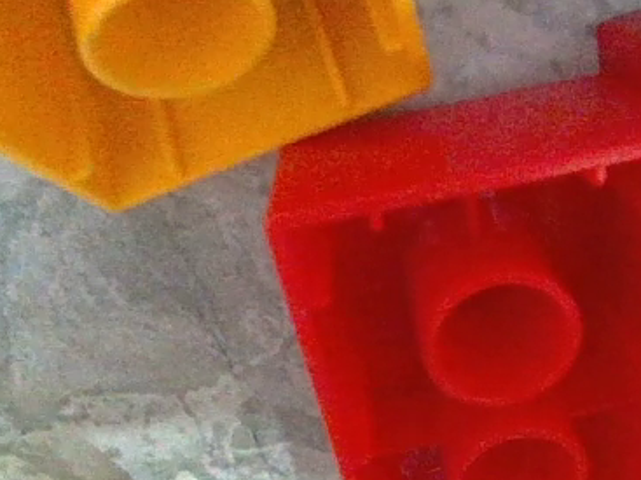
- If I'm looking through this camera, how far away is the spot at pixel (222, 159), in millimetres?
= 62
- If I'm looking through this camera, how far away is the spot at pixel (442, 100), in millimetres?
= 68
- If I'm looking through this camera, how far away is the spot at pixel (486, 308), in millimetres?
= 59
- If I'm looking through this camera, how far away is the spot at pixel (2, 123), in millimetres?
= 50
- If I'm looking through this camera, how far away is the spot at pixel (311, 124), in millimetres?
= 61
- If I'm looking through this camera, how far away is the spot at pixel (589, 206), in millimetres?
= 62
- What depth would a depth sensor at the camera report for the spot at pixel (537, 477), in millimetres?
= 63
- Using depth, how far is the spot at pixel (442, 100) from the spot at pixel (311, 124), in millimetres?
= 16
